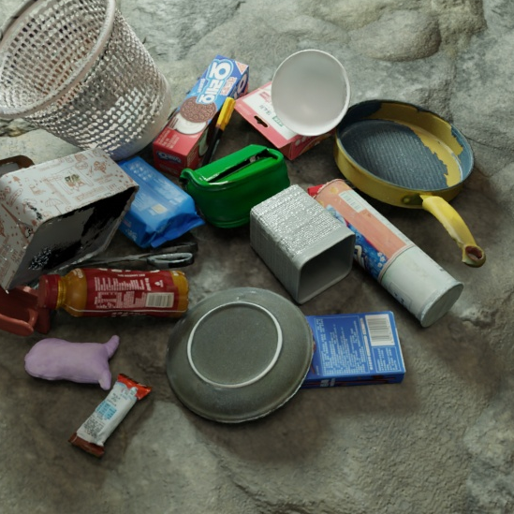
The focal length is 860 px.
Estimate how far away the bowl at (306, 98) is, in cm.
120.8
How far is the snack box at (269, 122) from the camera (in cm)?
126.3
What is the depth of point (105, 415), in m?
0.958
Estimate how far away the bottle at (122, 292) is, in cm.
102.3
